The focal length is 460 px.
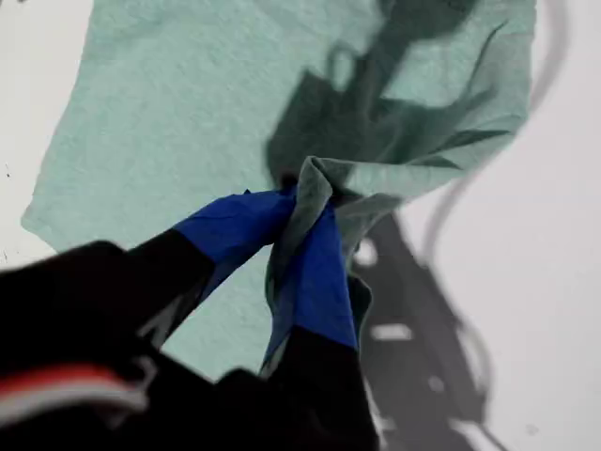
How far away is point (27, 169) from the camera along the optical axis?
381 millimetres

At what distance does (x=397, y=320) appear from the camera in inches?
10.70

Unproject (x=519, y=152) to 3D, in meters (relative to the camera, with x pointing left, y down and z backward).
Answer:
(-0.109, -0.036, -0.228)

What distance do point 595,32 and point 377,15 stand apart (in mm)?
98

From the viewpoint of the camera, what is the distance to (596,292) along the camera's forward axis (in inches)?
8.80

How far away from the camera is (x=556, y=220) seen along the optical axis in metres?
0.227

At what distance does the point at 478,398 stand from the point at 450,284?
69 millimetres

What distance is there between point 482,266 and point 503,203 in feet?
0.114

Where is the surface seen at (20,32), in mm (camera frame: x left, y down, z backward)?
(208, -145, -348)

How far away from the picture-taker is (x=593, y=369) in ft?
0.765

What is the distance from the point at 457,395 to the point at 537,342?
56mm

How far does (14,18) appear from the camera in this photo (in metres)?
0.348

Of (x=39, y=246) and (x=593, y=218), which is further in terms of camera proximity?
(x=39, y=246)

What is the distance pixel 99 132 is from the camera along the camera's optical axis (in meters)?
0.316

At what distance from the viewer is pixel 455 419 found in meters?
0.272

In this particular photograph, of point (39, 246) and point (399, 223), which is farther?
point (39, 246)

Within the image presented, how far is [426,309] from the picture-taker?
26.2cm

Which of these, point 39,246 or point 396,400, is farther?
point 39,246

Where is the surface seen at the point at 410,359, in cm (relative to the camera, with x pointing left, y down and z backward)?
(-6.7, 7.9, -27.4)

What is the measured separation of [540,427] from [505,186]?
13.3 centimetres

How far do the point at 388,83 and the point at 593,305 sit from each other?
0.483 ft
